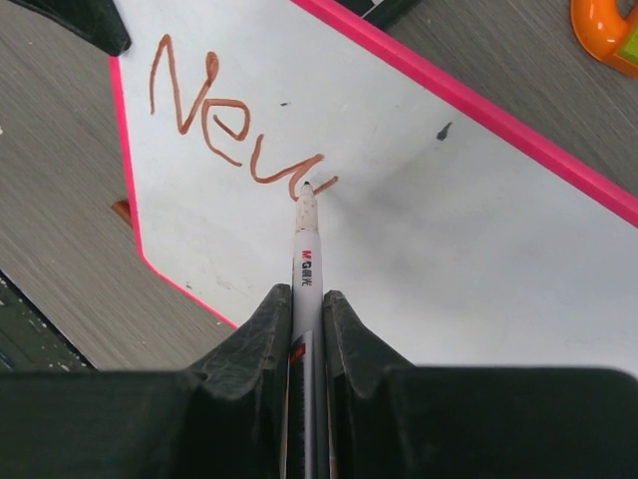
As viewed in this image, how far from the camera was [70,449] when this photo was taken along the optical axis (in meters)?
0.030

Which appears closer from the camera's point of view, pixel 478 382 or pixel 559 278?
pixel 478 382

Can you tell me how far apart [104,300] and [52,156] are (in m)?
0.141

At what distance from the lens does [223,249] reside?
0.285 meters

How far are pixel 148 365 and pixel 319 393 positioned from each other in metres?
0.363

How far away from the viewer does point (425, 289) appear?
207 mm

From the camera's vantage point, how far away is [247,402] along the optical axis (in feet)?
0.167

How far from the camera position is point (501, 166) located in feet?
0.462

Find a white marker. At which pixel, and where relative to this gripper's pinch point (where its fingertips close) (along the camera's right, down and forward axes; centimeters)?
[306, 250], offset (0.0, -1.6, -0.3)

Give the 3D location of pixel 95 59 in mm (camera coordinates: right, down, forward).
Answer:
(-194, -156, 372)

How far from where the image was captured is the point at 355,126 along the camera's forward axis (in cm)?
15.7

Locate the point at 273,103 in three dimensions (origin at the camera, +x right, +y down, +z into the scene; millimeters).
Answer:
(-18, -53, 168)

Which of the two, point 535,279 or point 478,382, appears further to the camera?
point 535,279

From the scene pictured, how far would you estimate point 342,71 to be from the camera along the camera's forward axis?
0.142m

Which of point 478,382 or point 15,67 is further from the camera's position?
point 15,67

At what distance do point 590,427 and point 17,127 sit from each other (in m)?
0.477

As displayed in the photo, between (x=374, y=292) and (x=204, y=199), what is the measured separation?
0.110 metres

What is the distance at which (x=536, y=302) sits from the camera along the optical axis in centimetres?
17.6
